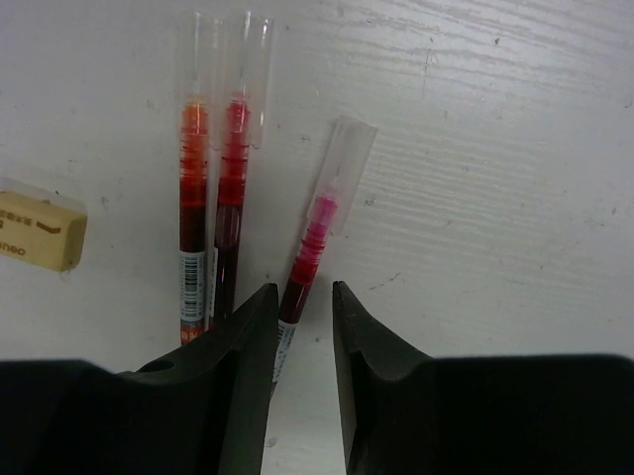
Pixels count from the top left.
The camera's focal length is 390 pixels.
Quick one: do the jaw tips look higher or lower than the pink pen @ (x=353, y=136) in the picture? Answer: Lower.
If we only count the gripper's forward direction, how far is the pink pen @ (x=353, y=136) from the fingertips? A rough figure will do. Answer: 0.04 meters.
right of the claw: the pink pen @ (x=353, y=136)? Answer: Yes.
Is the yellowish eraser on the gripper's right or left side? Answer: Left.
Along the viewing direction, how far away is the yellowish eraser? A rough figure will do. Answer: 0.14 meters.
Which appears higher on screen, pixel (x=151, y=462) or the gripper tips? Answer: The gripper tips.
